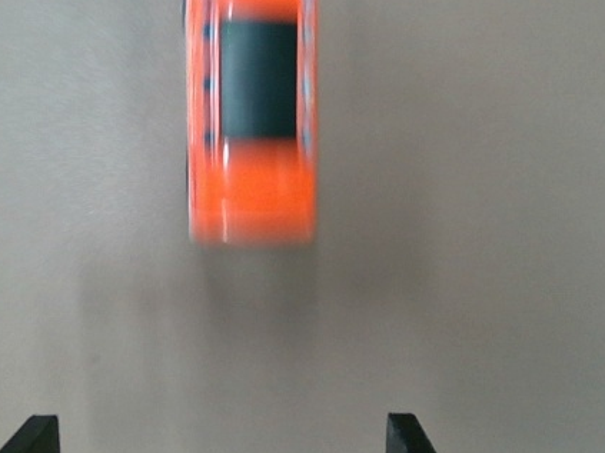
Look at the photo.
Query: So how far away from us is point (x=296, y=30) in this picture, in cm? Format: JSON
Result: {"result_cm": 17.0}
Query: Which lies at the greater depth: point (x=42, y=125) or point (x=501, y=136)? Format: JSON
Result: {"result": "point (x=501, y=136)"}
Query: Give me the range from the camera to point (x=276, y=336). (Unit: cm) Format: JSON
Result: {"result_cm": 24.1}
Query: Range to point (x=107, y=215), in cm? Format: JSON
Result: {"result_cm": 22.1}
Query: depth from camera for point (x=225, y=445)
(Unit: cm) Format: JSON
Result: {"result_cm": 24.1}
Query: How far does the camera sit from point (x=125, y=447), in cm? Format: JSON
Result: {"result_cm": 23.3}
